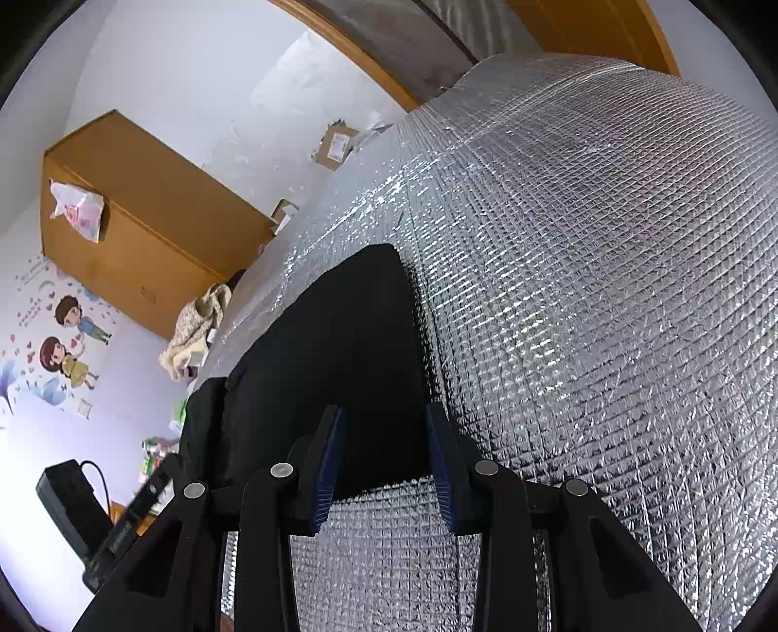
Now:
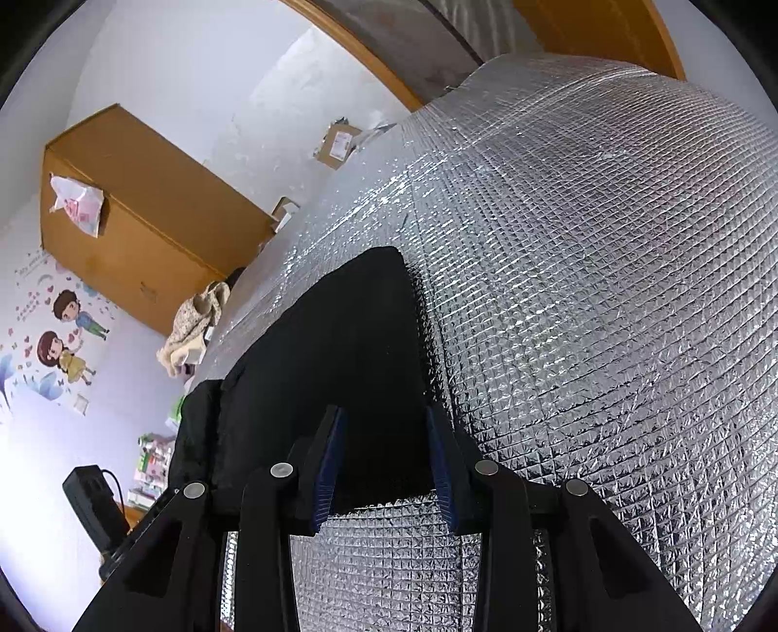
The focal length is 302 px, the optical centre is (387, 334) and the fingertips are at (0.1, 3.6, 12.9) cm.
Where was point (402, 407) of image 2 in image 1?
[399, 401]
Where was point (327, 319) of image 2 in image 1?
[327, 313]
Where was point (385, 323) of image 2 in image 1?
[382, 314]
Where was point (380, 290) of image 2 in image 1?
[378, 284]
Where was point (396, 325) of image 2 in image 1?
[392, 320]
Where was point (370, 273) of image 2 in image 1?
[367, 270]
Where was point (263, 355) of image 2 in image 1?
[264, 353]
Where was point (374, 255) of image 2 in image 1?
[371, 253]
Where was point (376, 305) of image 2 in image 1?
[373, 298]
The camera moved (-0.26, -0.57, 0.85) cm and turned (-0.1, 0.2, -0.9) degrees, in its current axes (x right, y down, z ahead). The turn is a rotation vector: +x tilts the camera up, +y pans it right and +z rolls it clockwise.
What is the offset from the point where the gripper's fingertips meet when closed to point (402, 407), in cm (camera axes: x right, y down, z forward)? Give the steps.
In image 1: (399, 401)
Lens distortion: too large to triangulate
Depth by eye ≈ 13.5 cm
Right of the camera = (x - centre x) × depth / focal length = (402 - 387) × 13.5 / 302 = 0.7 cm
Down from the camera = (y - centre y) × depth / focal length = (407 - 334) × 13.5 / 302 = 3.3 cm
Offset = (right, down, depth) - fingertips = (0.7, 3.3, 13.5) - (0.1, 3.6, 12.9) = (0.6, -0.3, 0.6) cm
Would the fingertips close on that exact spot? maybe
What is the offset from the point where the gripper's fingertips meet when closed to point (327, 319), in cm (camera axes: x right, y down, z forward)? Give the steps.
In image 1: (327, 313)
Lens distortion: small
Without the rotation = (327, 313) rotated by (0.1, -0.2, 0.9) degrees = (326, 312)
Parallax in y = 312 - 319 = -7 px, too small to triangulate
Depth by eye ≈ 19.4 cm
Right of the camera = (x - centre x) × depth / focal length = (327 - 387) × 19.4 / 302 = -3.9 cm
Down from the camera = (y - centre y) × depth / focal length = (319 - 334) × 19.4 / 302 = -1.0 cm
Offset = (right, down, depth) - fingertips = (-3.9, -1.0, 19.4) - (0.1, 3.6, 12.9) = (-4.0, -4.6, 6.5) cm
Would the fingertips close on that exact spot? no
